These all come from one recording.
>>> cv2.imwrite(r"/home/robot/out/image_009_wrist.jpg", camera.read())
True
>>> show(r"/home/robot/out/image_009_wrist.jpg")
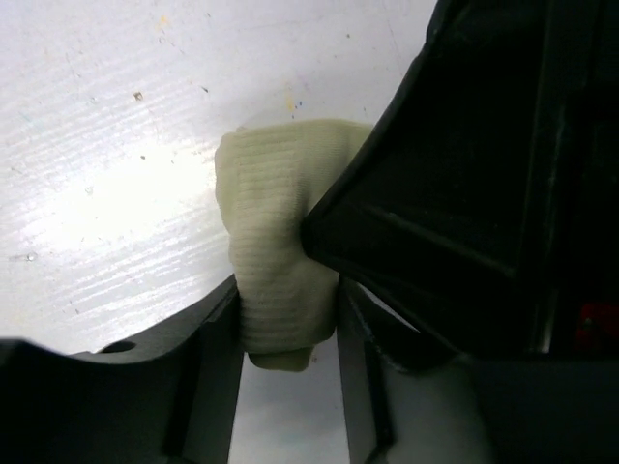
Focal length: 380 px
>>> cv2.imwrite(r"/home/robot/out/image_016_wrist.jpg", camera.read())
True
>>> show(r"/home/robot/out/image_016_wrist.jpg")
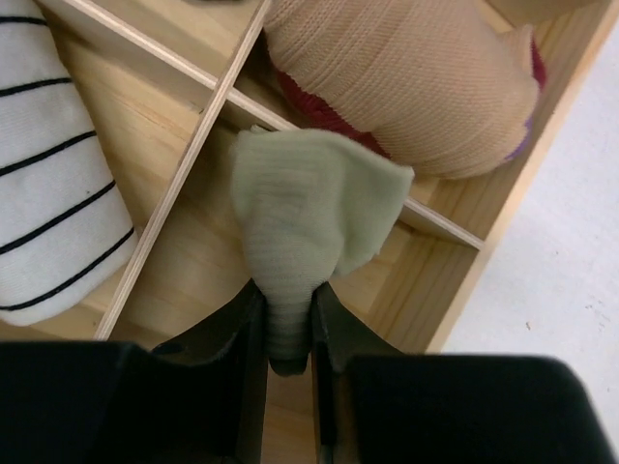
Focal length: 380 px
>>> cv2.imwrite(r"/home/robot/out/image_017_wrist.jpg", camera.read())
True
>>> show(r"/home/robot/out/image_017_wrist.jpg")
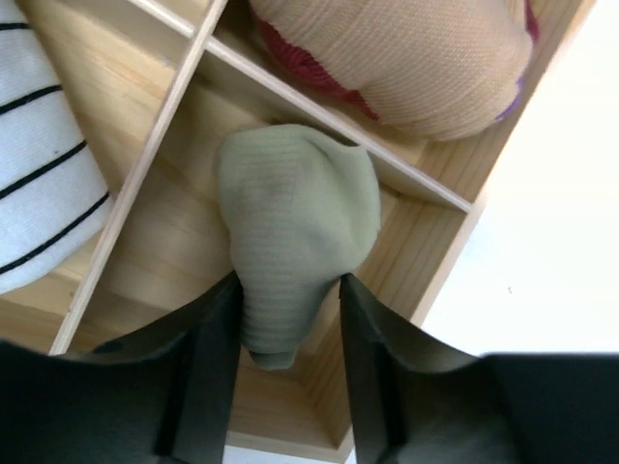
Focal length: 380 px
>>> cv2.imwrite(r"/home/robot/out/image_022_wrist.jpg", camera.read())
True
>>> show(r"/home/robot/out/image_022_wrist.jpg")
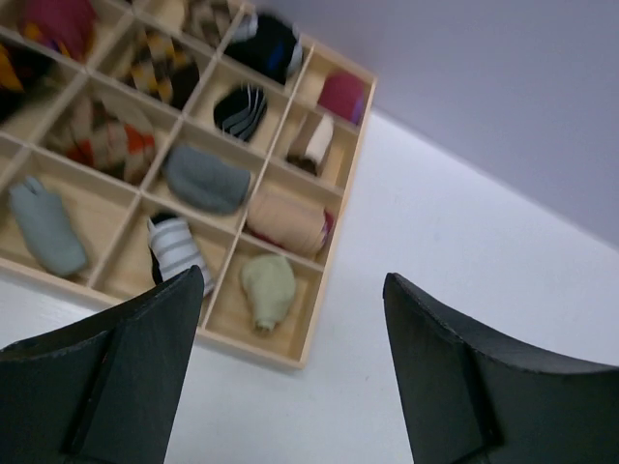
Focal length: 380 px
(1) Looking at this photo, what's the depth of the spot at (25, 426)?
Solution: Approximately 6.0 cm.
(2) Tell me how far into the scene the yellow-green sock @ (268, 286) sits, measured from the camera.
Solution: Approximately 41.4 cm.
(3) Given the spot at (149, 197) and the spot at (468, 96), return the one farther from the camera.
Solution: The spot at (468, 96).
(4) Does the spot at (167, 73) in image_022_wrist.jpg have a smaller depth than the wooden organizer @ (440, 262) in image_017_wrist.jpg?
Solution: Nope.
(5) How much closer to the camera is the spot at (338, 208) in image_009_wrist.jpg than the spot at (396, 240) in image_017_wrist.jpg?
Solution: 6.4 cm.
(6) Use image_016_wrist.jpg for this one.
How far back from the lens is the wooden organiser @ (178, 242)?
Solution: Approximately 15.2 cm.
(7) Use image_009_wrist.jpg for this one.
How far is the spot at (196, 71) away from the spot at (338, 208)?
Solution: Approximately 8.3 cm.
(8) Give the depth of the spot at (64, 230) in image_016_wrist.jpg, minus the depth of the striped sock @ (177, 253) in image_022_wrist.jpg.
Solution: -27.8 cm.
